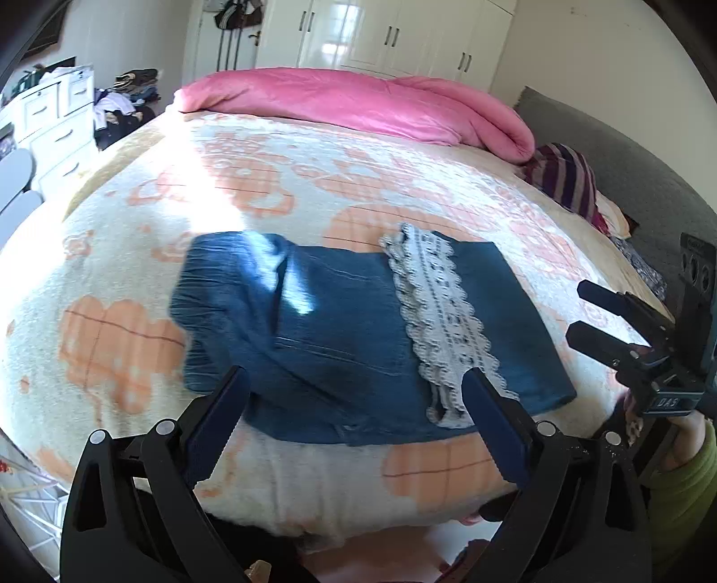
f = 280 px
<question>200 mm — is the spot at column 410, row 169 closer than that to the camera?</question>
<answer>No.</answer>
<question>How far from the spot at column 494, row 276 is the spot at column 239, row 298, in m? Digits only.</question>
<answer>0.272</answer>
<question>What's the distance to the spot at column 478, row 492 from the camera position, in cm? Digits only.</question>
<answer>15.7</answer>
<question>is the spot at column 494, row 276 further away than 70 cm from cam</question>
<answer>No.</answer>
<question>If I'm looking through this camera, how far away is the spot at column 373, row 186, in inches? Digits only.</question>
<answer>16.5</answer>
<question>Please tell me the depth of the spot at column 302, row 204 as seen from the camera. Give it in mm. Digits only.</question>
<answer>333</answer>
